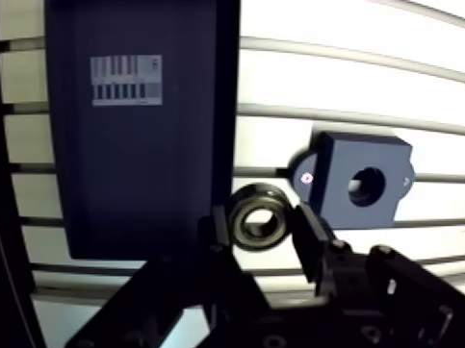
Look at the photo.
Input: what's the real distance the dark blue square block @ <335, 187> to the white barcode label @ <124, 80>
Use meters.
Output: The straight-line distance between the dark blue square block @ <335, 187> and the white barcode label @ <124, 80> is 0.175 m.
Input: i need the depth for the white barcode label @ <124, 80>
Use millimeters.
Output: The range from the camera to the white barcode label @ <124, 80> is 247 mm.
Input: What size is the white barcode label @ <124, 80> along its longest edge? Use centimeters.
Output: The longest measurement of the white barcode label @ <124, 80> is around 5.1 cm.
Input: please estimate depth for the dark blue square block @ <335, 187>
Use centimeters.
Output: The distance between the lens and the dark blue square block @ <335, 187> is 26.9 cm.
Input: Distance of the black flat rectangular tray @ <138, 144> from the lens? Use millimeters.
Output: In camera coordinates, the black flat rectangular tray @ <138, 144> has a depth of 267 mm.
